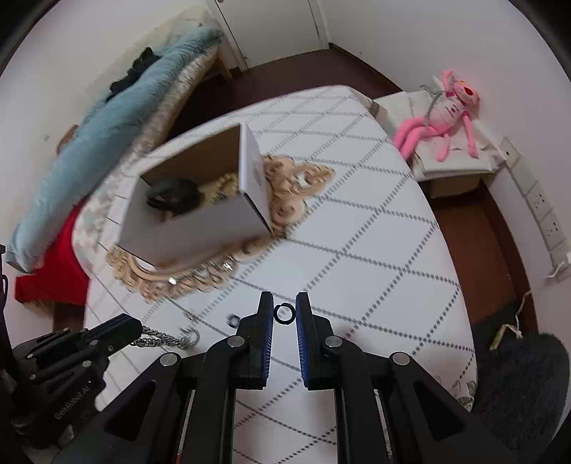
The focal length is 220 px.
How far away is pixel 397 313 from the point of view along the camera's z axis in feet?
0.55

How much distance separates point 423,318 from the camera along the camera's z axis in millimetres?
157

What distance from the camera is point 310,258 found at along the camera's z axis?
8.36 inches

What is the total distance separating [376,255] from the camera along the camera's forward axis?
0.638 feet

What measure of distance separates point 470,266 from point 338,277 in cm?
63.3

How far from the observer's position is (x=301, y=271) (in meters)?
0.21

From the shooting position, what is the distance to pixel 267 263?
22.2 cm

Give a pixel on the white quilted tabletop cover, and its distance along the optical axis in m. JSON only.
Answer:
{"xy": [357, 221], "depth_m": 0.215}

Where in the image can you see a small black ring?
(284, 313)

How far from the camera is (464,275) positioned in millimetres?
511

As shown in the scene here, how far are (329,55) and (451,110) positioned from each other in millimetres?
1630

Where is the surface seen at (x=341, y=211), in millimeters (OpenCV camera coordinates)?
(60, -32, 224)

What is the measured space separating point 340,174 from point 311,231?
8.3cm

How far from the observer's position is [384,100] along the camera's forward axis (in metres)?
0.64

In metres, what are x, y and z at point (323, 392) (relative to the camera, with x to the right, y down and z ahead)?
(0.034, 0.128, 0.154)

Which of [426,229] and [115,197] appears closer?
[426,229]

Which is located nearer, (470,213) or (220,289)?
(220,289)

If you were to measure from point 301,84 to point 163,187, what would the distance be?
144.0cm

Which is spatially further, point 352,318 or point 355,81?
point 355,81
